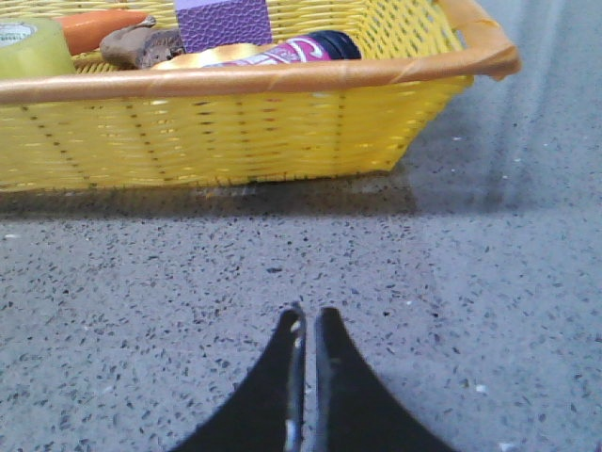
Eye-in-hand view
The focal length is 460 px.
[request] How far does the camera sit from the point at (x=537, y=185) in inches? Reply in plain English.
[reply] Looking through the camera, the point at (x=537, y=185) is about 8.9 inches away.
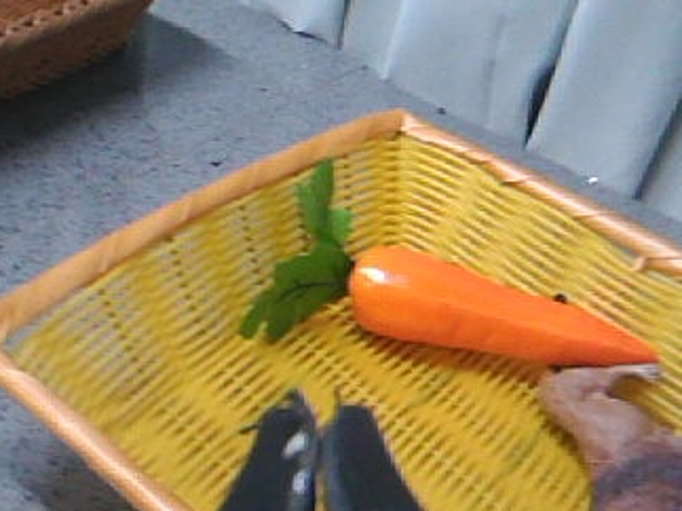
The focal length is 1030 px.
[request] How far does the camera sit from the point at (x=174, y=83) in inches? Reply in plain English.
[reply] Looking through the camera, the point at (x=174, y=83) is about 25.8 inches away.
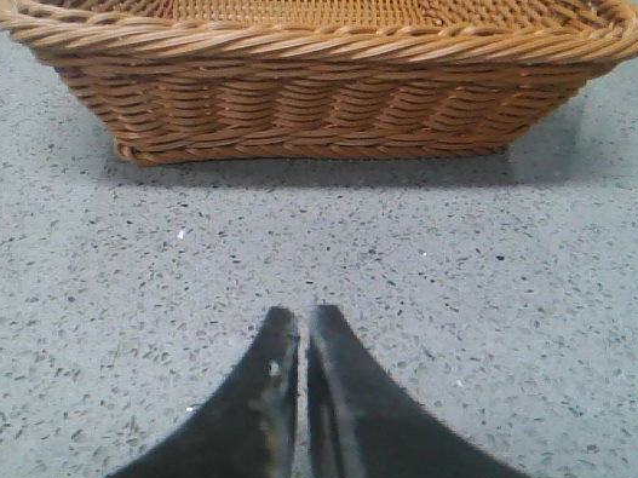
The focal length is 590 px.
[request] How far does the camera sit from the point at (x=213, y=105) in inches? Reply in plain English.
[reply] Looking through the camera, the point at (x=213, y=105) is about 8.9 inches away.
